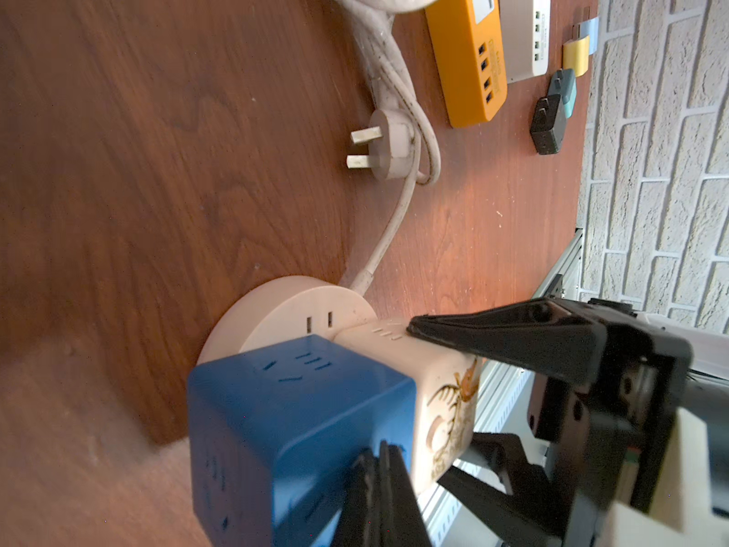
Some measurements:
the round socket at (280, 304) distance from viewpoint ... 5.4 inches.
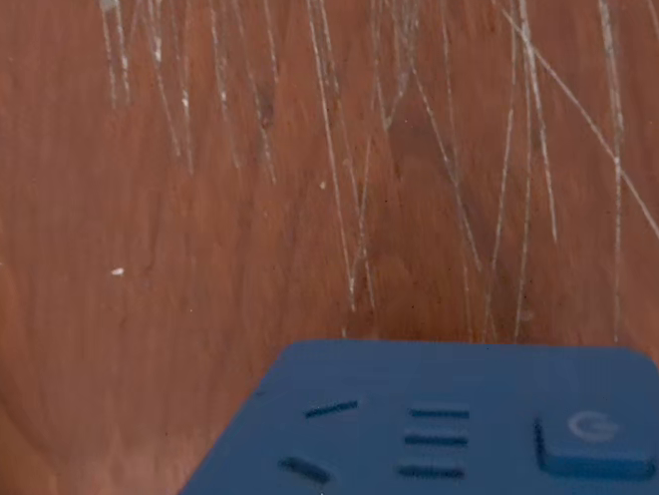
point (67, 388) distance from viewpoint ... 5.4 inches.
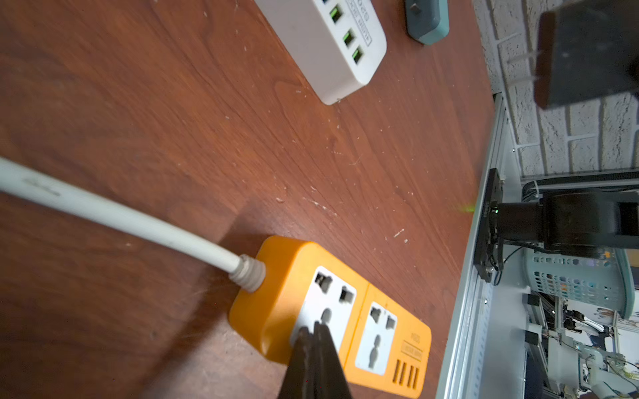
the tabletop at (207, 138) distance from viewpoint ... 3.9 inches.
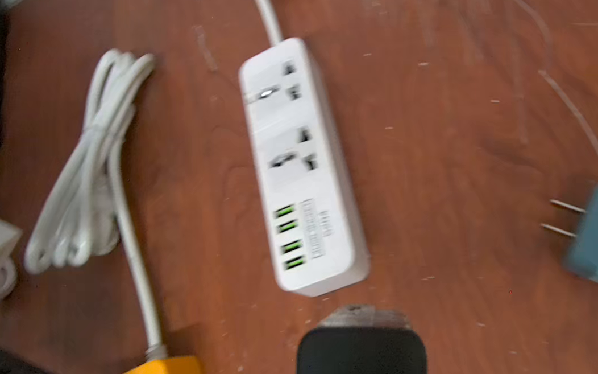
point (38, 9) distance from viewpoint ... 20.5 inches.
